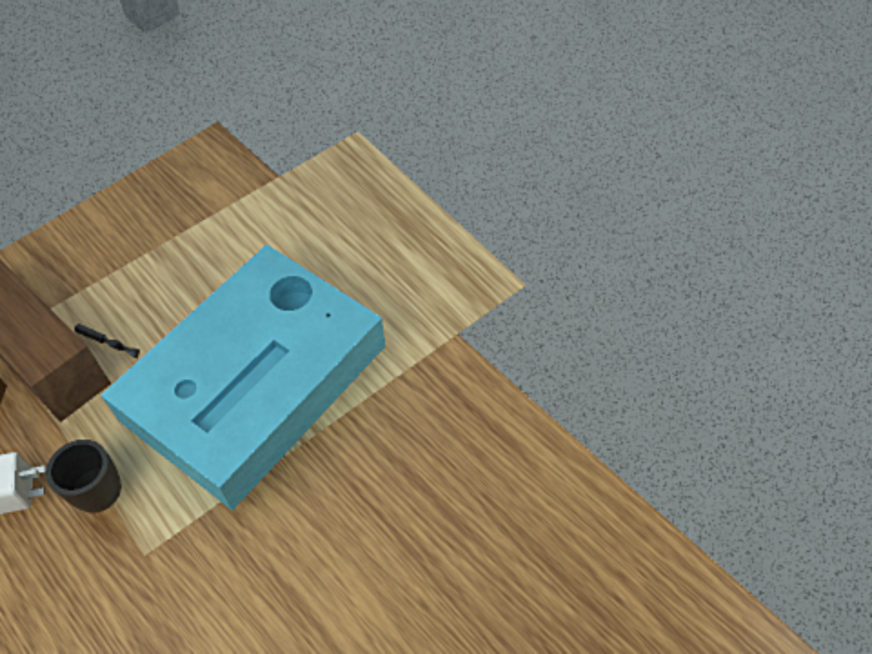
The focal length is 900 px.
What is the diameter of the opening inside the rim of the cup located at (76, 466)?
0.043 m
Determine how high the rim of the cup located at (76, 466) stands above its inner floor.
0.045 m
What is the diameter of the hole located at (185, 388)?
0.020 m
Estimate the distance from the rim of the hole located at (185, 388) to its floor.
0.008 m
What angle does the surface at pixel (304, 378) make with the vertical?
89 degrees
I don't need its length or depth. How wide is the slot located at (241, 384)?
0.020 m
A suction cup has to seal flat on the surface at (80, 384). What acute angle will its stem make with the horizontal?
0 degrees
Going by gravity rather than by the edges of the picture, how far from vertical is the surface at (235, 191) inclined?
89 degrees
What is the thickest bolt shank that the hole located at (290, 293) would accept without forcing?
0.041 m
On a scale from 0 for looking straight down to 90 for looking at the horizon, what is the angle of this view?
33 degrees
